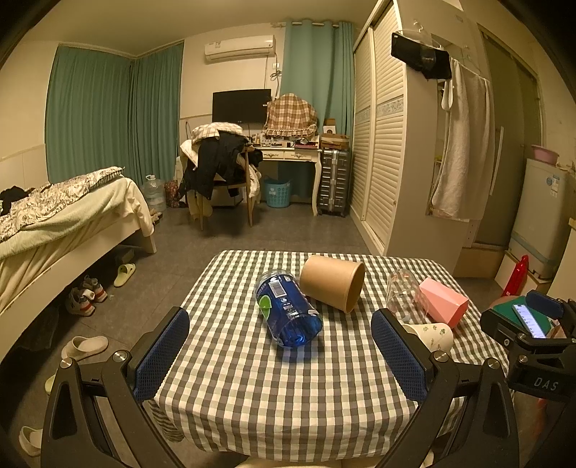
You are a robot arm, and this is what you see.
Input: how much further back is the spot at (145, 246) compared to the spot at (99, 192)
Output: 2.0 feet.
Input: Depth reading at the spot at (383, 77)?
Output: 4.0 feet.
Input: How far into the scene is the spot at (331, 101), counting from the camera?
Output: 7.1 feet.
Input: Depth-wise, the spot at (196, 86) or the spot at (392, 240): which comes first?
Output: The spot at (392, 240).
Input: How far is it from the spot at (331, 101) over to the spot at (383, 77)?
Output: 3.5 feet.
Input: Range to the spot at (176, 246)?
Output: 5.5 feet.
